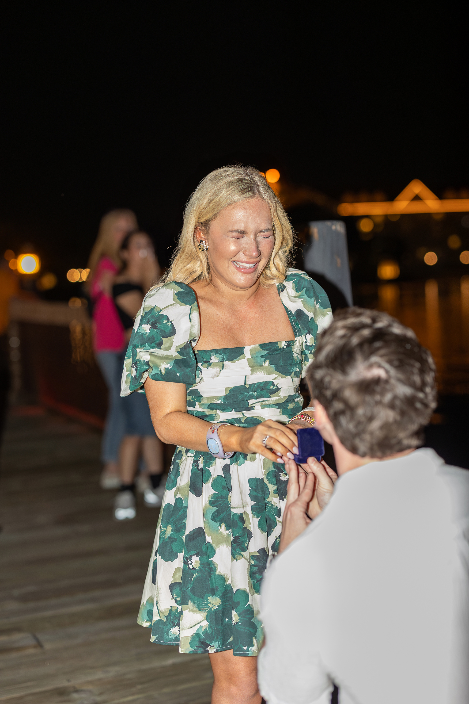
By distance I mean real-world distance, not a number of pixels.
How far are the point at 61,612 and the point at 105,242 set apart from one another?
2.74m

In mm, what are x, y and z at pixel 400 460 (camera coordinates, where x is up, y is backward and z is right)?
(-177, -1188, 271)

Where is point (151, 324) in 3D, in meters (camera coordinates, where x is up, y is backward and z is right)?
(0.07, -2.01, -0.23)

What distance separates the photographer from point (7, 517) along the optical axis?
538 cm

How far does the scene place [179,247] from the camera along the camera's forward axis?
2.19 m

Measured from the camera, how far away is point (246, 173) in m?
2.04

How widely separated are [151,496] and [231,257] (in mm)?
3640

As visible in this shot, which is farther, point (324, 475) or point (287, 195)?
point (287, 195)

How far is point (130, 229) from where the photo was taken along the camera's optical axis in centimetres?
534

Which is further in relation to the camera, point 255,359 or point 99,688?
point 99,688

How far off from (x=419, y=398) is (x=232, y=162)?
1459mm

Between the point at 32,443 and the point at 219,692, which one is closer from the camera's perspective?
the point at 219,692

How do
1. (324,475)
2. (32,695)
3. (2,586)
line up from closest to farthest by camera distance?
(324,475) < (32,695) < (2,586)

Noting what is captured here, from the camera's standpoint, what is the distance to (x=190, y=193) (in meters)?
3.01

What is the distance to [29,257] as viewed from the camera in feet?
60.8

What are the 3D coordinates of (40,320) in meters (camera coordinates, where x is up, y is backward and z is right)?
(0.44, -10.23, -2.74)

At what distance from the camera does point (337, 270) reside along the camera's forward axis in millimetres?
2988

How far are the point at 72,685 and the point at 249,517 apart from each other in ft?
5.18

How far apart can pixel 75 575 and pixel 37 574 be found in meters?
0.23

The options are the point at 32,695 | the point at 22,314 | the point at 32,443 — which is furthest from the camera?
the point at 22,314

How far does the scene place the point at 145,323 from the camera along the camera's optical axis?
79.2 inches

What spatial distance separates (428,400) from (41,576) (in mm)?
3596

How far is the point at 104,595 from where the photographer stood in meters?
3.93
